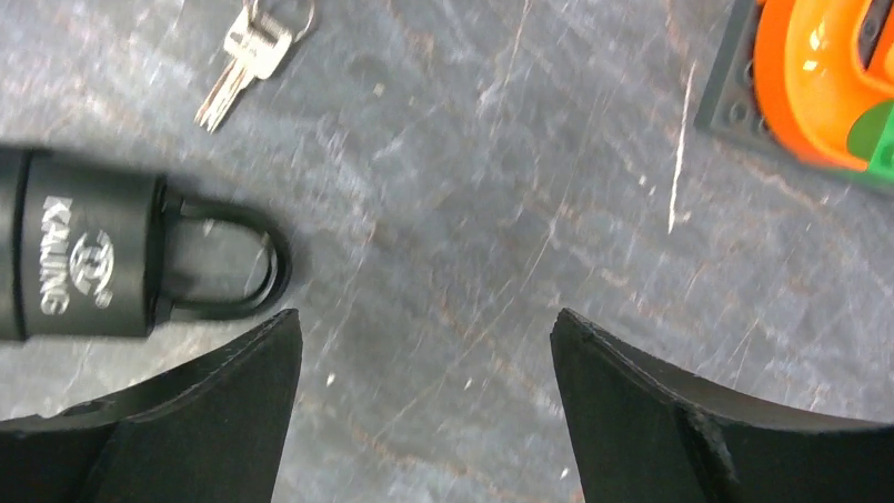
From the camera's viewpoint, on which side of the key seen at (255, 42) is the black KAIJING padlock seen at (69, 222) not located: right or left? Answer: right
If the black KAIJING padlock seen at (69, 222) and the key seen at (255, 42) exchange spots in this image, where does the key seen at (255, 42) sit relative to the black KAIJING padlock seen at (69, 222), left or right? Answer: left
